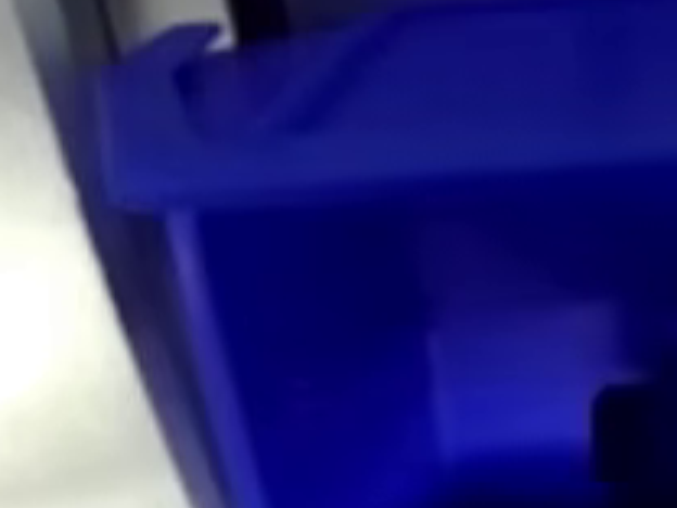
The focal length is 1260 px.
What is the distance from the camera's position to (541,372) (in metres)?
0.189

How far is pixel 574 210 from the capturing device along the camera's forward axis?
0.176m

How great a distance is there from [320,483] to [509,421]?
35mm

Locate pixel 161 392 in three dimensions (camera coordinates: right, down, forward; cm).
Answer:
(-2.8, 2.2, 19.6)

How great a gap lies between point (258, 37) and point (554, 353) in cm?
6.5

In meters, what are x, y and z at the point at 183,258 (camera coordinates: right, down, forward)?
(-0.020, 0.001, 0.159)

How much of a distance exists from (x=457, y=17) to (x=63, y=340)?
0.083m

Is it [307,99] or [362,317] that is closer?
[307,99]

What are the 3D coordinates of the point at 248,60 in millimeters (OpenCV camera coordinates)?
(-12, -25, 160)

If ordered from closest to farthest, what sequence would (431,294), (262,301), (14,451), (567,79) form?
(567,79) → (262,301) → (431,294) → (14,451)

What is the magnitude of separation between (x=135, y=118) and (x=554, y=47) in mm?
47

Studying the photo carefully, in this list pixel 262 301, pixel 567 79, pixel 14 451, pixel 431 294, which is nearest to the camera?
pixel 567 79

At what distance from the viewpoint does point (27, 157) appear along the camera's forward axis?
0.186m

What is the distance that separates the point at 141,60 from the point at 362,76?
0.108 ft

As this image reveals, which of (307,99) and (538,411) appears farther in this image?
(538,411)

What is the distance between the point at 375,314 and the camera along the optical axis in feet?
0.593

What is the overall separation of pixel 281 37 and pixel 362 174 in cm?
7.4

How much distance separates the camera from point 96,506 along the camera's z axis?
210mm

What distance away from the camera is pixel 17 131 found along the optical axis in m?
0.184

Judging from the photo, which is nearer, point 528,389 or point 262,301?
point 262,301

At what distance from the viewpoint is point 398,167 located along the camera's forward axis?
0.342 ft

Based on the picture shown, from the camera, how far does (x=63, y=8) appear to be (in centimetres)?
17.8

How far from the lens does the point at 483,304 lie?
186 mm
